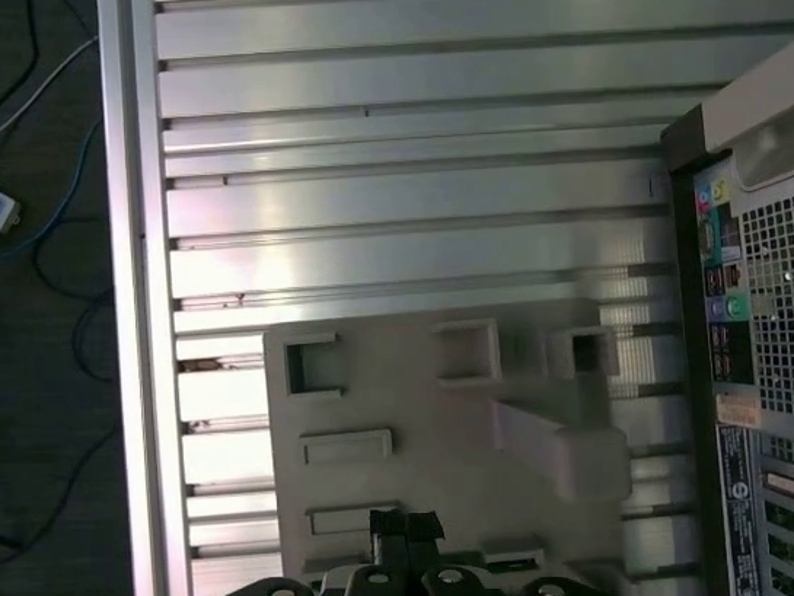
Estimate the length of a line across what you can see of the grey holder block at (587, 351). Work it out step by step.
Real size ≈ 4.7 cm
Endpoints: (542, 355), (617, 350)
Apparent size = √((617 - 542)² + (355 - 350)²) = 75 px
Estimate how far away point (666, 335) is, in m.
0.379
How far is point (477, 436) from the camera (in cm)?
36.5
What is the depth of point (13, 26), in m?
1.217
